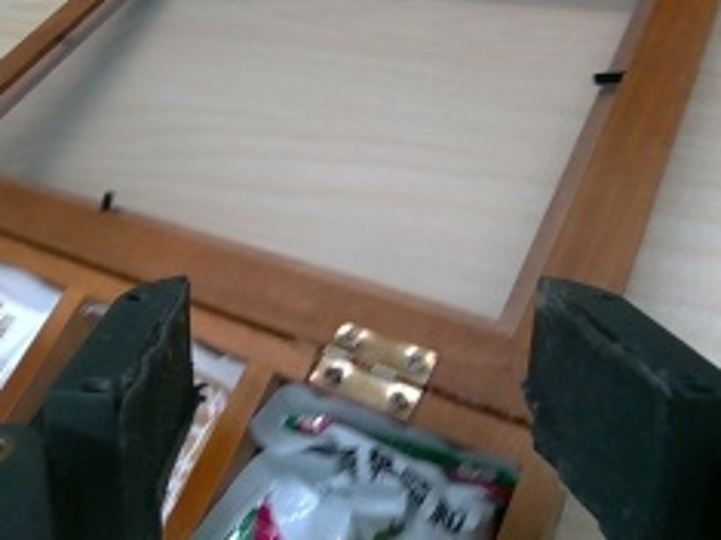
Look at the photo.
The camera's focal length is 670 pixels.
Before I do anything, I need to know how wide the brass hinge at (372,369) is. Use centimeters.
Approx. 1.5 centimeters.
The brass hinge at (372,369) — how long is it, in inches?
Approx. 0.9 inches.
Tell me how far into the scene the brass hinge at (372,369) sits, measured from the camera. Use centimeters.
Approx. 14.5 centimeters.
